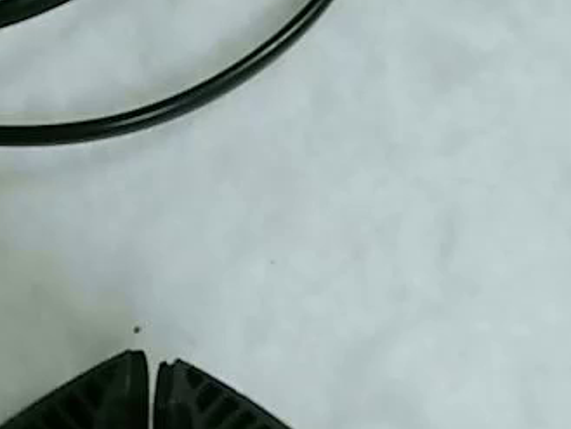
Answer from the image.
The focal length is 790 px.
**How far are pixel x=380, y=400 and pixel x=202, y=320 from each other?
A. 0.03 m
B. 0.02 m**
A. 0.03 m

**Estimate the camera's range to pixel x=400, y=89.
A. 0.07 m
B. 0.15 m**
B. 0.15 m

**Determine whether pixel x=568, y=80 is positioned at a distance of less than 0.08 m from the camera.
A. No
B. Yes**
A. No

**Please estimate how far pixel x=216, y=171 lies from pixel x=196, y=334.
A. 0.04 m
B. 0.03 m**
B. 0.03 m

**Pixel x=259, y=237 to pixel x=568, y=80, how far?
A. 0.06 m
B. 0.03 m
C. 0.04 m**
A. 0.06 m

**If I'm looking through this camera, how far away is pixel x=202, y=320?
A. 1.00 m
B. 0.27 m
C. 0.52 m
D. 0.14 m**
D. 0.14 m

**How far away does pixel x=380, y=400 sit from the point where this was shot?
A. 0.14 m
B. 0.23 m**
A. 0.14 m

